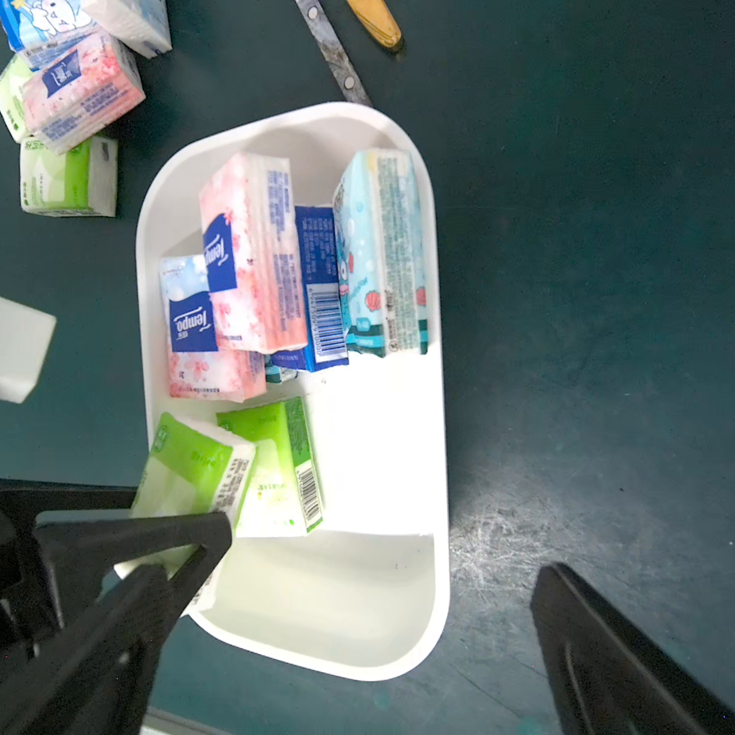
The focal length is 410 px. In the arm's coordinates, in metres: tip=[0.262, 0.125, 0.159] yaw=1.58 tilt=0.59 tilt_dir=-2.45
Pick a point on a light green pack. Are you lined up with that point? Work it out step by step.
Light green pack: pixel (66, 185)
Spot straight below the gripper: (432, 483)
Error right in the picture ≈ -0.271 m
Error up in the picture ≈ 0.165 m
Picture right, in the arm's axes = (cos(yaw), sin(yaw)) = (cos(1.58), sin(1.58)) = (-0.009, 1.000)
Picture up, in the arm's axes = (-sin(yaw), cos(yaw)) = (-1.000, -0.009)
Move = error right × picture right + error up × picture up = -0.271 × (-0.009, 1.000) + 0.165 × (-1.000, -0.009) = (-0.163, -0.272) m
Goal = tip + move = (0.262, 0.125) + (-0.163, -0.272) = (0.099, -0.147) m
Distance to move = √((-0.163)² + (-0.272)²) = 0.317 m
Lined up (within 0.02 m)? 0.317 ≥ 0.02, so no
